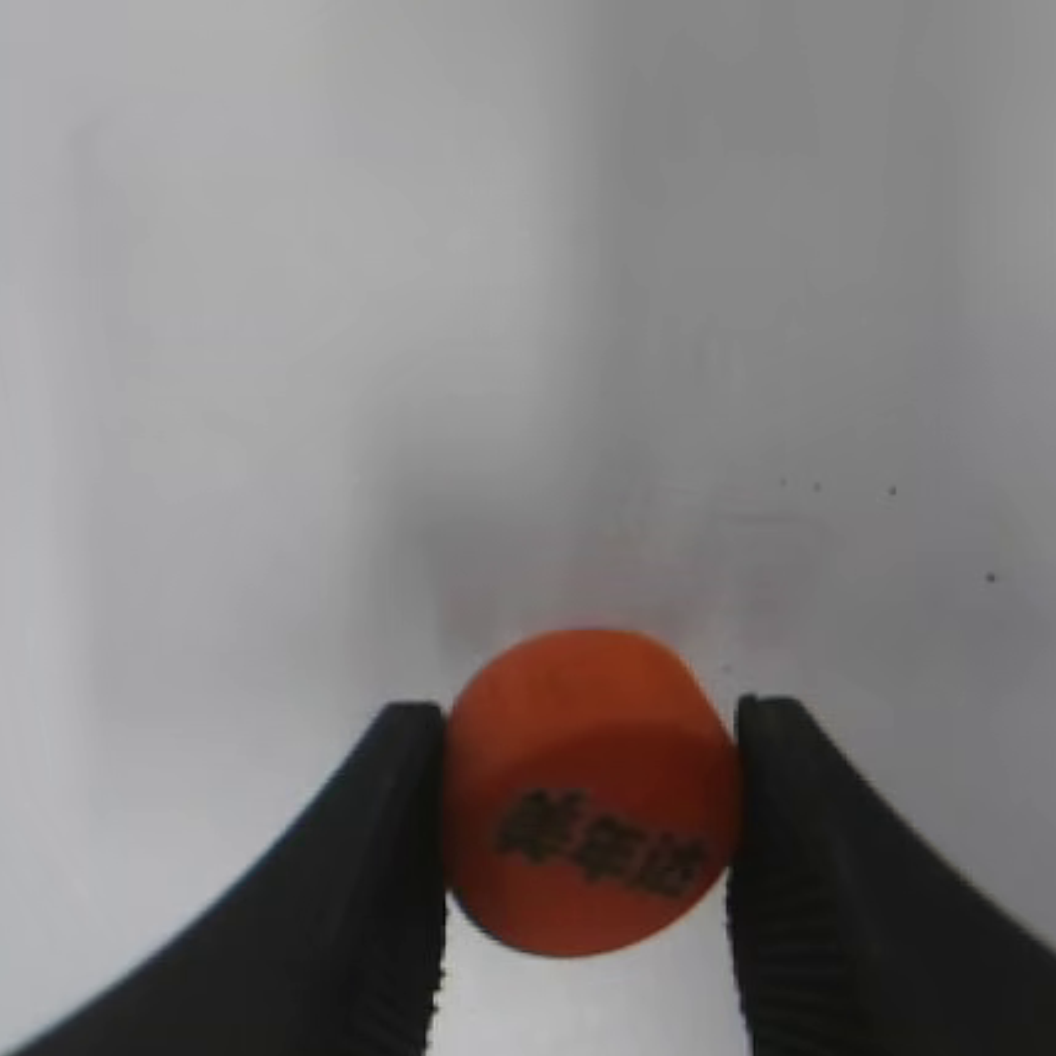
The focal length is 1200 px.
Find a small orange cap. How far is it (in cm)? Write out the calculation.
Position in the image: (592, 791)
Edges: (592, 631), (592, 956)
Size in the image = 956 - 631 = 325 px
Physical size: about 3.0 cm
Distance from the camera = focal length * physical size / size in the image = 1200 * 3.0 / 325 = 11.1 cm
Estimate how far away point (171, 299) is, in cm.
13.5
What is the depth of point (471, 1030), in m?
0.15
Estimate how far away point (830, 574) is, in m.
0.14
